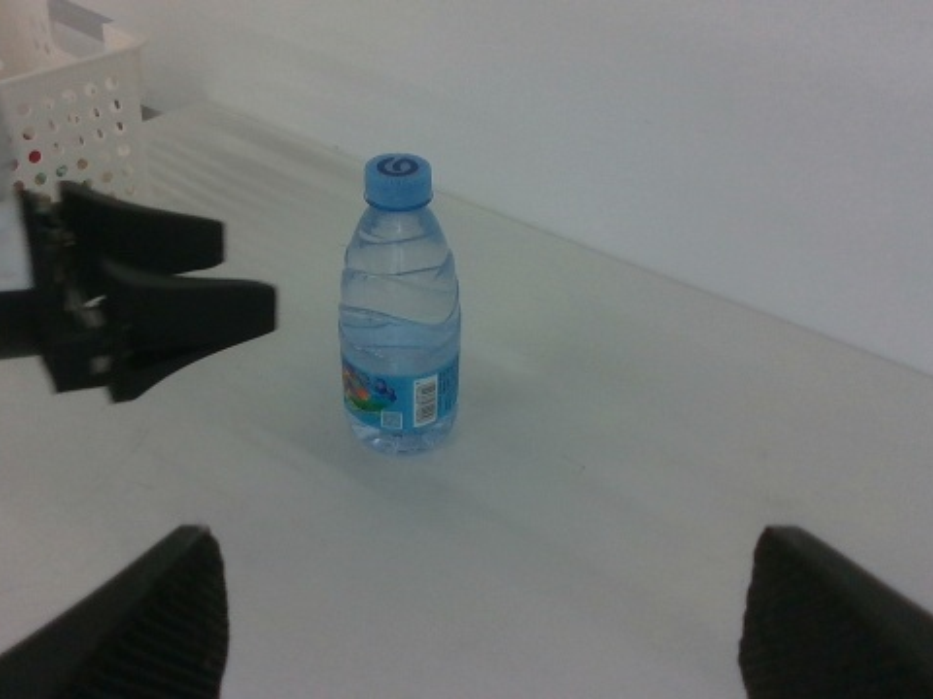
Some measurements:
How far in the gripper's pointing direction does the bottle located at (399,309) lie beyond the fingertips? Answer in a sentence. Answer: Moving straight along its axis, the tool tip reaches the level of the bottle located at (399,309) after 310 mm.
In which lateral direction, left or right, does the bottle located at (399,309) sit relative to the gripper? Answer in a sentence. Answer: From the hand's current position, the bottle located at (399,309) is to the left.
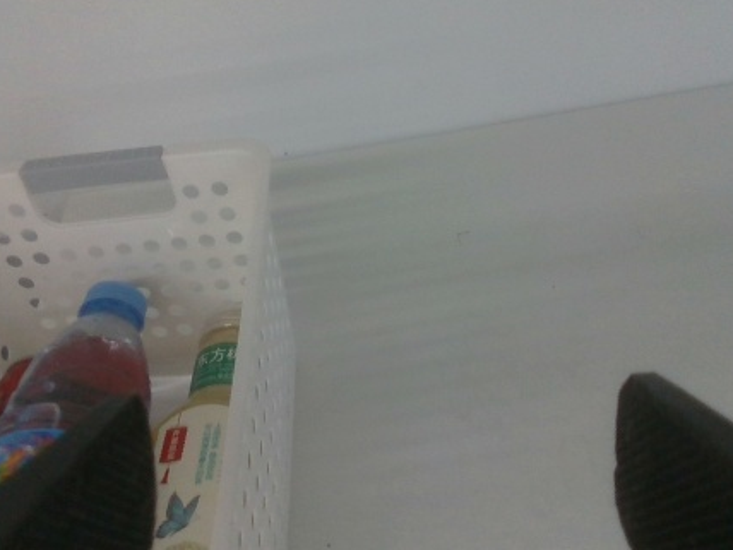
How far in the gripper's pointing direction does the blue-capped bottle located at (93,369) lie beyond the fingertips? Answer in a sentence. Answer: Moving straight along its axis, the tool tip reaches the level of the blue-capped bottle located at (93,369) after 209 mm.
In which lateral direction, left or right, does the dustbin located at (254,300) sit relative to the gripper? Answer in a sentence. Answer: From the hand's current position, the dustbin located at (254,300) is to the left.
